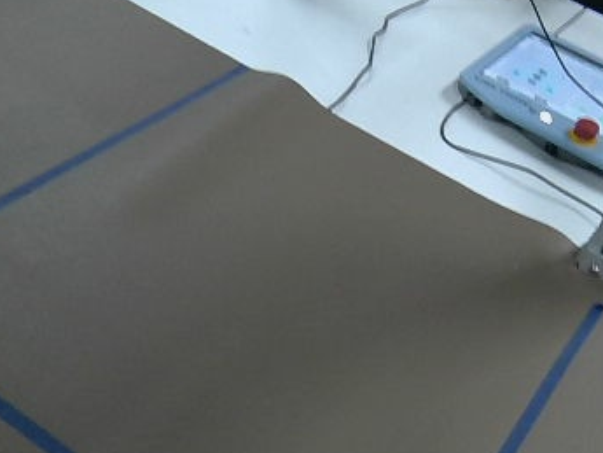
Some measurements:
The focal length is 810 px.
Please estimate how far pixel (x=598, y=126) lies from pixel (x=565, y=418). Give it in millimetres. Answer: 490 mm
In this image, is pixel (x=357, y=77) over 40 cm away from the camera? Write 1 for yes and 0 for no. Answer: 1
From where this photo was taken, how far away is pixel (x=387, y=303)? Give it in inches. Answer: 23.2 in
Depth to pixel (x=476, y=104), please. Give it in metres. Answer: 1.007 m
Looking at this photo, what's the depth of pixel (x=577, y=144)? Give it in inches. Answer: 36.2 in
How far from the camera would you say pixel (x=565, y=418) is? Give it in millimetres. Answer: 529 mm
